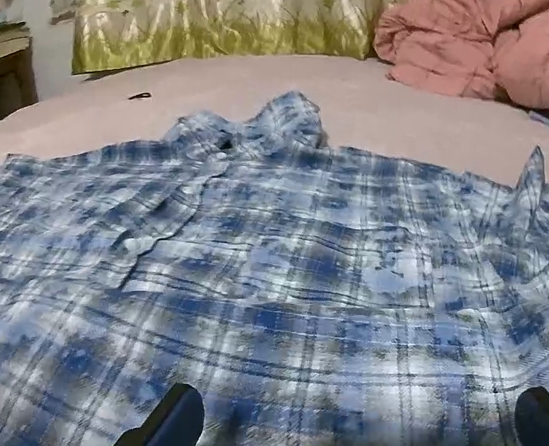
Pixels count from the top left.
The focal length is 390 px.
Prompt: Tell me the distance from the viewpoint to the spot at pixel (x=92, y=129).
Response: Roughly 66.4 cm.

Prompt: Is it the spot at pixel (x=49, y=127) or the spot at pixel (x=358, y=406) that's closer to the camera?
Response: The spot at pixel (x=358, y=406).

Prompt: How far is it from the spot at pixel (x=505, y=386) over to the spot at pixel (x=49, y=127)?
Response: Roughly 90.5 cm.

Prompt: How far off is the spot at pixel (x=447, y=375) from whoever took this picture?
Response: Roughly 15.1 cm.

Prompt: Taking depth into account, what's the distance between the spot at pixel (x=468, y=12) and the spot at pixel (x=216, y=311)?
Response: Roughly 102.0 cm.

